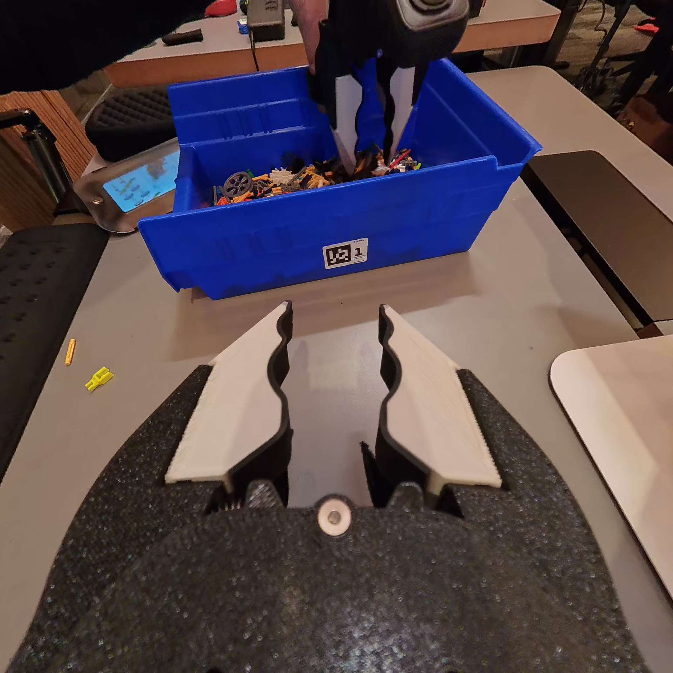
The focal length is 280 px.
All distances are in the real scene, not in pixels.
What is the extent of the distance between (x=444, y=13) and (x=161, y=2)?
0.23 m

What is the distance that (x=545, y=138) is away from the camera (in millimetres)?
386

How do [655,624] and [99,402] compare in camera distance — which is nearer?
[655,624]

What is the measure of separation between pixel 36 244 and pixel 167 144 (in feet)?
0.65

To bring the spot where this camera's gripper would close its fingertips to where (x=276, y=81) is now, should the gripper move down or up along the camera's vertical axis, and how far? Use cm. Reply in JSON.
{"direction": "up", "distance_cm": 25.1}

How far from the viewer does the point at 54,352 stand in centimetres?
25.4

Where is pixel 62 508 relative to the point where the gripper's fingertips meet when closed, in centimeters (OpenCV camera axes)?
(-18.7, 13.2, 4.0)

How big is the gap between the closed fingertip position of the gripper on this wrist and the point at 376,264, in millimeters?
144

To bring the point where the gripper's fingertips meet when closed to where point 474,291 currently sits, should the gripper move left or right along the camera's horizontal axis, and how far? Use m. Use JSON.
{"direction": "right", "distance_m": 0.129}

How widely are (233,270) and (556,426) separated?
0.28 meters

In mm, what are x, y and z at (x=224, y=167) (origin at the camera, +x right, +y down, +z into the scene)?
(-138, -209, 348)

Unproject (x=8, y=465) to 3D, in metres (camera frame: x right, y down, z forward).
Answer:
(-0.243, 0.095, 0.209)

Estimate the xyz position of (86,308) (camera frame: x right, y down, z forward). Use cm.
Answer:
(-24.7, -2.7, 27.9)

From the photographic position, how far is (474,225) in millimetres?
255

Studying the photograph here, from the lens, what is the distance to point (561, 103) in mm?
430

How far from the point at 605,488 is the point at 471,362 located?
11.1cm

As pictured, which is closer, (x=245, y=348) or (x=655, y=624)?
(x=245, y=348)

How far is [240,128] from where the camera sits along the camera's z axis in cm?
32.1

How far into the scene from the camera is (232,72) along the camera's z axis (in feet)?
1.54

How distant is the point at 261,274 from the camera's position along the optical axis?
0.836ft

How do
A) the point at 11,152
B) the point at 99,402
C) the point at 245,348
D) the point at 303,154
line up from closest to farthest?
the point at 245,348
the point at 99,402
the point at 303,154
the point at 11,152

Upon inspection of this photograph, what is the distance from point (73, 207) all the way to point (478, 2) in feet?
2.24

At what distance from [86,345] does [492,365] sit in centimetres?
35.6

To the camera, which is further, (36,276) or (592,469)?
(36,276)

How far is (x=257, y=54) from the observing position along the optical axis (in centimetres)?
45.6

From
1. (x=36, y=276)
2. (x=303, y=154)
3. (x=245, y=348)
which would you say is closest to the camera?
(x=245, y=348)

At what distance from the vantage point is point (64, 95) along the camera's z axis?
216.5 centimetres
